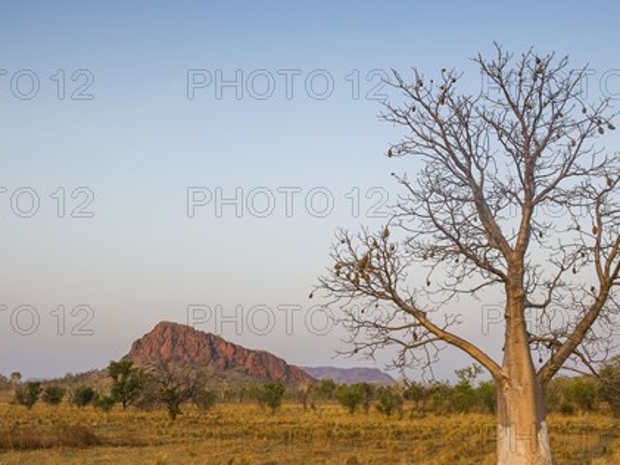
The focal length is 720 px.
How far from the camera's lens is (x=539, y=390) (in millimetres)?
8845

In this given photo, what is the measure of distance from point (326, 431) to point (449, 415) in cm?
1337

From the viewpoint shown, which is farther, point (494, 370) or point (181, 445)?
point (181, 445)

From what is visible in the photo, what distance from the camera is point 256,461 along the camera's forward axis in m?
16.7

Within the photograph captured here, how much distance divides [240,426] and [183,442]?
8.47 meters

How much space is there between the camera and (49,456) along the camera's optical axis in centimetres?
1715

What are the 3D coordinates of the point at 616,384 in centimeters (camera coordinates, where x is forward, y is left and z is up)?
(929, -403, -201)

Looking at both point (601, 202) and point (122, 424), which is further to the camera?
point (122, 424)

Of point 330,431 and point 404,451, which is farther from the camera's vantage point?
point 330,431

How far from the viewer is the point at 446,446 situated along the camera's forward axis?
2073cm

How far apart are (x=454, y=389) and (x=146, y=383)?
61.1 ft

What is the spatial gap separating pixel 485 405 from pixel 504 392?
109ft

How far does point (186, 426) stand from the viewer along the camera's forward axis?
102 ft

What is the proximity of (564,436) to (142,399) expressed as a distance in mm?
26896

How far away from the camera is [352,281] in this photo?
9.27 m

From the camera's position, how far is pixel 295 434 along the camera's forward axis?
2598 cm

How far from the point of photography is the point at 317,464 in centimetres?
1601

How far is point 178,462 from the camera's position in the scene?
16527 millimetres

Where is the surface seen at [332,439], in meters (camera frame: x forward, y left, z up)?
(24.22, -0.75, -7.03)

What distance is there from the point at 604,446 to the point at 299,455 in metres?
9.24

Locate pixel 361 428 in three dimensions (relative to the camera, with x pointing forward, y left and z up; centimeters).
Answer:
(2905, -210, -802)

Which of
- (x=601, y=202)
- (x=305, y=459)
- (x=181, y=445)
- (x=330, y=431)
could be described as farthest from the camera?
(x=330, y=431)

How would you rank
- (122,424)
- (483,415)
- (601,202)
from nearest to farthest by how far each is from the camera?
(601,202) < (122,424) < (483,415)
